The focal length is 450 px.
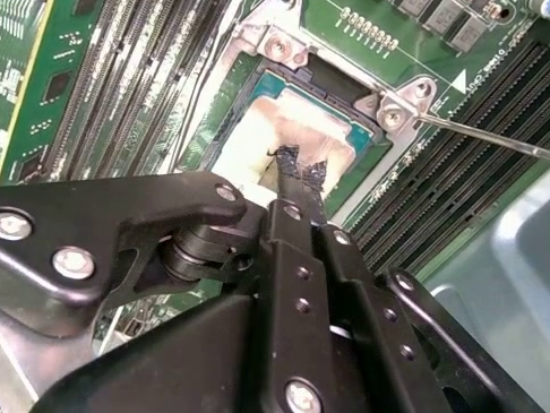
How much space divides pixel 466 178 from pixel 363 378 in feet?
0.388

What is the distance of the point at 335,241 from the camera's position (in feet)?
0.413

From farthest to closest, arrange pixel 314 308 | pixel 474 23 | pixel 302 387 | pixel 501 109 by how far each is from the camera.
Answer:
1. pixel 501 109
2. pixel 474 23
3. pixel 314 308
4. pixel 302 387

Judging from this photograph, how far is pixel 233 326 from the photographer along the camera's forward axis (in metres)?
0.078

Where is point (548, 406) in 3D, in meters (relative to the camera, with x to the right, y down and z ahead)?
(0.083, 0.061, 0.139)

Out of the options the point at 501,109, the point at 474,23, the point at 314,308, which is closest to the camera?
the point at 314,308

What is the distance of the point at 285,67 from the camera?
151 mm

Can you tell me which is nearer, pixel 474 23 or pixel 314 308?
pixel 314 308

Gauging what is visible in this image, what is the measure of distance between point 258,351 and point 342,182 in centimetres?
11.6

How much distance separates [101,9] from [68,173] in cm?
6.5

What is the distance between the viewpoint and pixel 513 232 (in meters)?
0.183

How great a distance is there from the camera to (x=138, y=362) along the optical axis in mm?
61

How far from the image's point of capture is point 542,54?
0.501 feet

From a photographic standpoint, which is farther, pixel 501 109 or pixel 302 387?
pixel 501 109

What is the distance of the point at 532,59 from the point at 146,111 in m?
0.132

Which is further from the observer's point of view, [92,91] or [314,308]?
[92,91]

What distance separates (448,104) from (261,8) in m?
0.073

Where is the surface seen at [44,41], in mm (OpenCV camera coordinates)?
(-62, -45, 118)

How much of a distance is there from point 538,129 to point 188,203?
0.437 feet

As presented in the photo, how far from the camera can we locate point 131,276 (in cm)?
9.8

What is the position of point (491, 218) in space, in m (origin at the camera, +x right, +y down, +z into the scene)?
(0.089, 0.005, 0.189)

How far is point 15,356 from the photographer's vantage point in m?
0.062

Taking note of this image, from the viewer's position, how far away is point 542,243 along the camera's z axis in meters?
0.171
